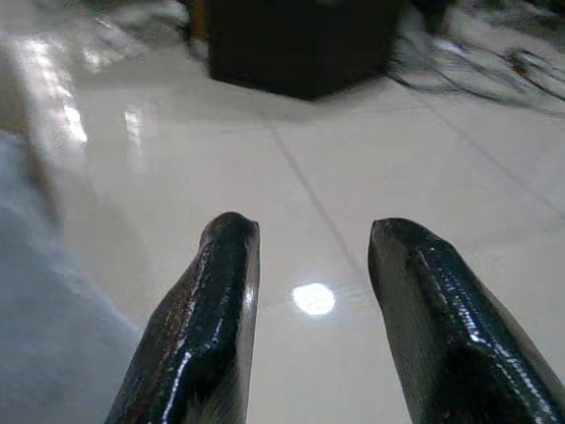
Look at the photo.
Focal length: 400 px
1. How far back from the lens is pixel (466, 149)?
A. 53.6cm
B. 100.9cm
C. 189.8cm
D. 357.0cm
B.
2. Looking at this photo, is pixel (329, 212) farther from the camera than pixel (457, 276)?
A. No
B. Yes
B.
3. Give me the direct distance from pixel (466, 149) to pixel (239, 128).
A. 57.9cm
B. 109.5cm
A.
4. Tell me the distance from the camera to pixel (75, 168).
A. 131.4cm
B. 88.3cm
C. 195.7cm
D. 59.3cm
B.
5. How far does the camera sit from pixel (156, 214)?
A. 28.0cm
B. 47.5cm
C. 80.7cm
C.
